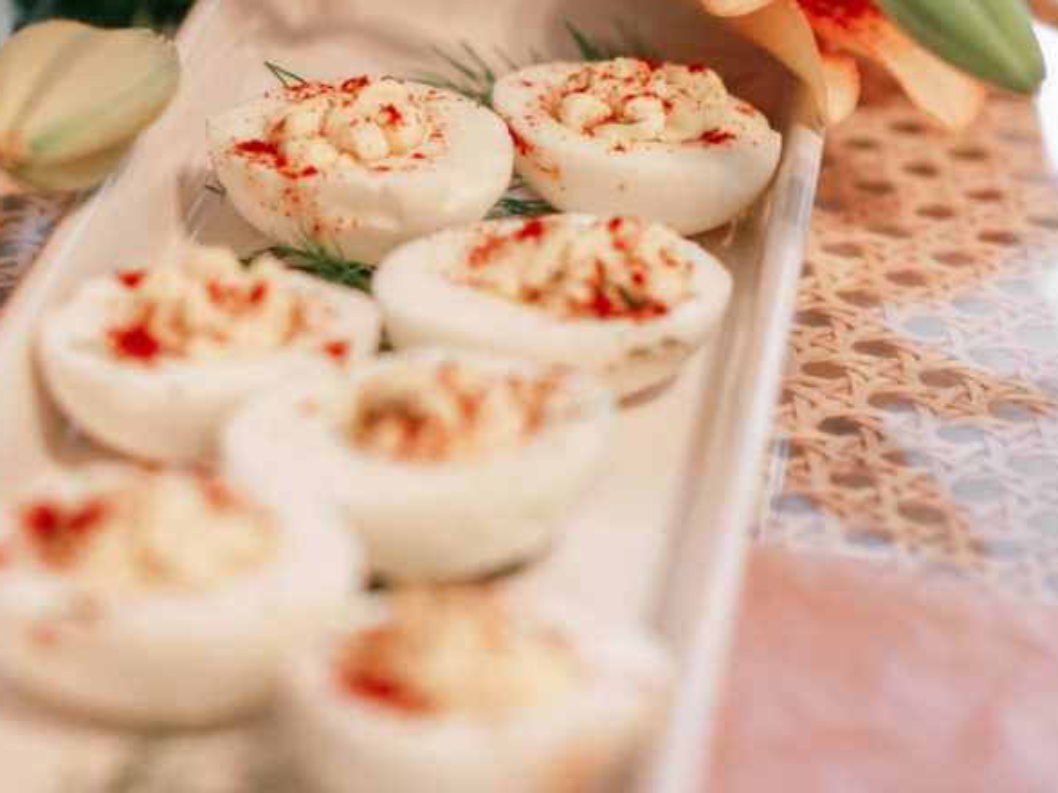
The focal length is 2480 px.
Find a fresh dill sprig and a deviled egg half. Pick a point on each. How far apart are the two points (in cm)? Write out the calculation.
Fresh dill sprig: pixel (321, 264), depth ~ 39.7 cm
Deviled egg half: pixel (145, 588), depth ~ 30.3 cm
Gap across the image ~ 4.5 cm
Depth gap = 39.7 - 30.3 = 9.4 cm
Straight-line distance = sqrt(gap across the image**2 + depth gap**2) = sqrt(4.5**2 + 9.4**2) = 10.4 cm
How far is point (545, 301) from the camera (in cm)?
36.3
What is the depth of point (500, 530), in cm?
32.1
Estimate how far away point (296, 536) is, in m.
0.311
